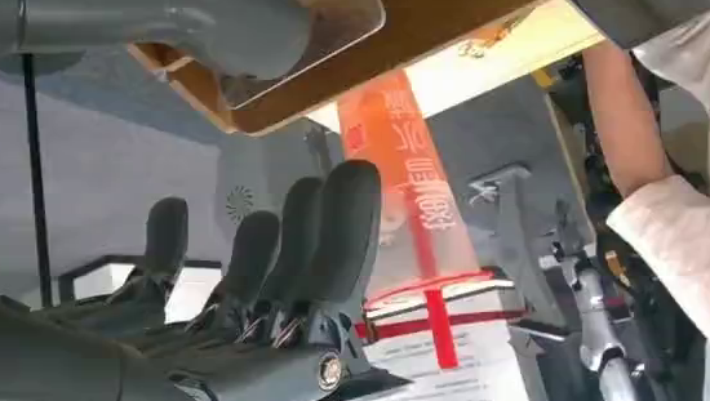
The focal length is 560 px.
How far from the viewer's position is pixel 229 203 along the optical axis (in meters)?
1.414

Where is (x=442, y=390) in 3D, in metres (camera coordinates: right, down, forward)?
(0.885, 1.958, 5.725)

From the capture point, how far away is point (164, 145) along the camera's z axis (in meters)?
2.070

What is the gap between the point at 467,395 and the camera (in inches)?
224.03

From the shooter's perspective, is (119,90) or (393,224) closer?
(393,224)

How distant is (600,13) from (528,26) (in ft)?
0.162

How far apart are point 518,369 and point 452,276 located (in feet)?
18.838

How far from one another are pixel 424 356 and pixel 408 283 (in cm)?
565.9

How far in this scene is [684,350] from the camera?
168.2cm

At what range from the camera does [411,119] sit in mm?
422

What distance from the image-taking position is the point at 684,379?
1.662 m

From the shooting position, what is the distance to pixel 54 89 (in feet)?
5.298

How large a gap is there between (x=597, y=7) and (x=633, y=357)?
1.624m

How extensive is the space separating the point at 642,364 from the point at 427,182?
5.411ft

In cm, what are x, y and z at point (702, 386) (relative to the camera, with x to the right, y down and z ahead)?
(97.5, 52.7, 162.8)

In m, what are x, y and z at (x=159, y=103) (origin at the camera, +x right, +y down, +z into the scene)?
(-0.651, -0.321, 1.820)

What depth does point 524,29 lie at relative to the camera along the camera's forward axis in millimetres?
456

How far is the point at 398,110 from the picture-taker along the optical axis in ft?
1.376

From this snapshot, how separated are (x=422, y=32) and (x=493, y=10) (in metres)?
0.021
